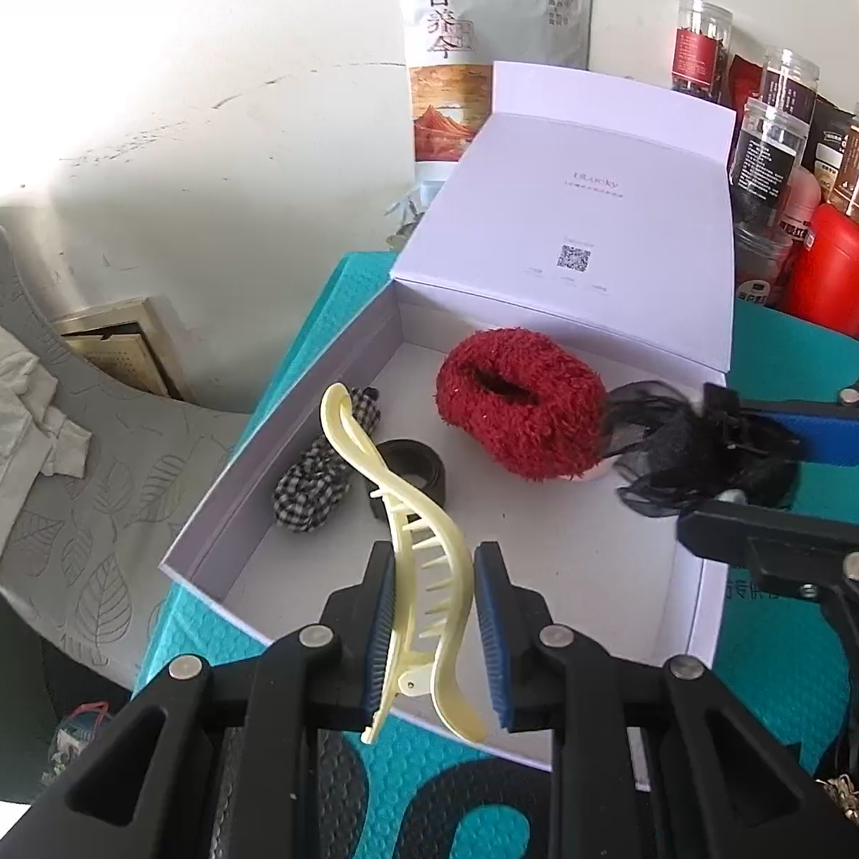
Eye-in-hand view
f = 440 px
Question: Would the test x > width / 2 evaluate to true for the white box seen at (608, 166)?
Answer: Yes

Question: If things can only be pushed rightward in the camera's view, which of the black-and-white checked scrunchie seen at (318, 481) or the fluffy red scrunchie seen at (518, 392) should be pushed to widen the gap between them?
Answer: The fluffy red scrunchie

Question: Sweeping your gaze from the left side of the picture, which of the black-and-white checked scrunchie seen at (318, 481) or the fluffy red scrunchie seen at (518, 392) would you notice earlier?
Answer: The black-and-white checked scrunchie

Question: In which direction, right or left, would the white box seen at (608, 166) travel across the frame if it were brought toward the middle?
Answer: Left

